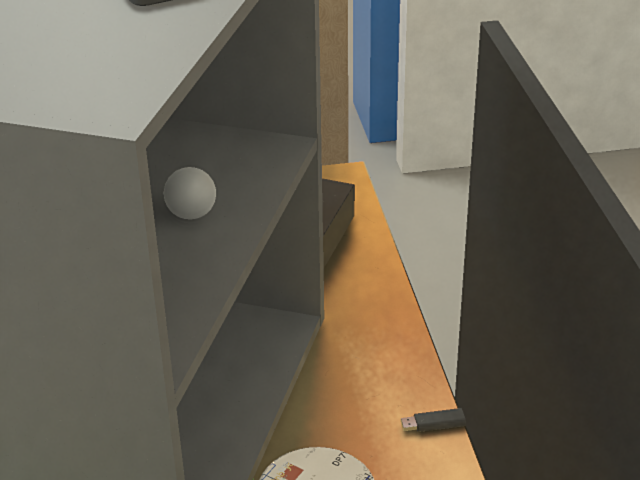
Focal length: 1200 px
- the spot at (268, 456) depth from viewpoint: 39.7in
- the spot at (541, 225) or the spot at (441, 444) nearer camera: the spot at (441, 444)
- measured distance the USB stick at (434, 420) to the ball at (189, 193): 11.8in
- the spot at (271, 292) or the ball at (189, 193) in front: the ball at (189, 193)
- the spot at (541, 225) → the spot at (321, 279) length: 9.2in
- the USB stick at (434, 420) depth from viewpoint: 40.4in
